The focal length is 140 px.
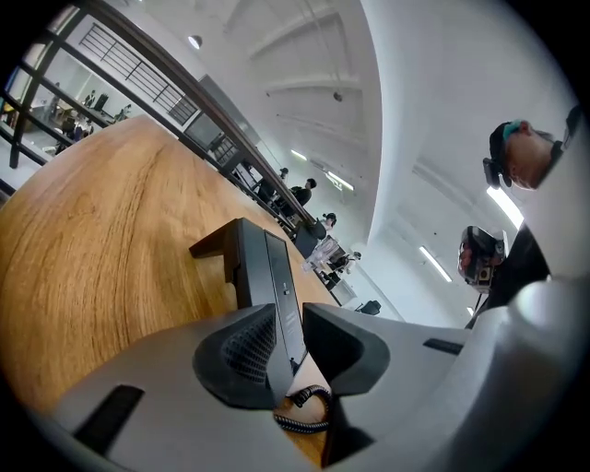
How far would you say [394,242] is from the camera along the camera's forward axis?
4.299 meters

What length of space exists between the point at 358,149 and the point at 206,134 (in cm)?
557.4

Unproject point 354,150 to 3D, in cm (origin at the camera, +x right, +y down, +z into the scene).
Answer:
(169.3, -239.7, 329.9)

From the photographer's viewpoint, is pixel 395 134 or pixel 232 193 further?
pixel 395 134

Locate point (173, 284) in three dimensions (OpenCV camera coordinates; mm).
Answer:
(-128, 51, 119)

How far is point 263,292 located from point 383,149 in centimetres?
187.3

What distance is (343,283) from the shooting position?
451.3cm

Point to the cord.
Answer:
[301, 427]

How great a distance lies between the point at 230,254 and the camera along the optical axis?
0.421 feet

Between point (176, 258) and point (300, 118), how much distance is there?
18.350 ft

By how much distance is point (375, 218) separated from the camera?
2.887 meters

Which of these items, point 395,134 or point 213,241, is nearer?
point 213,241

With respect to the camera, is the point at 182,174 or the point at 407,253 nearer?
the point at 182,174

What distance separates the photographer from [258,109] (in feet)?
13.778

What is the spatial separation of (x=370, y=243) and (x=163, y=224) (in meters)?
5.325

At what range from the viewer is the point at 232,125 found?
57.1 centimetres

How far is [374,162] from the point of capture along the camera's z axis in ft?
4.920

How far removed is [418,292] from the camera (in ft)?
11.820
